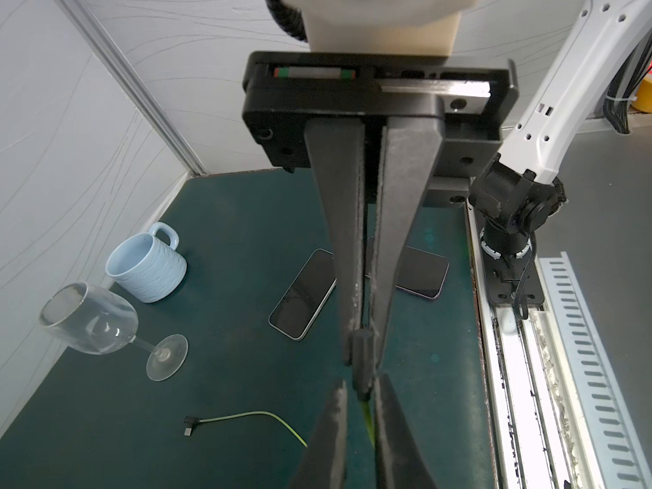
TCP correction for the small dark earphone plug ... right: 0.1 cm, up: 1.0 cm
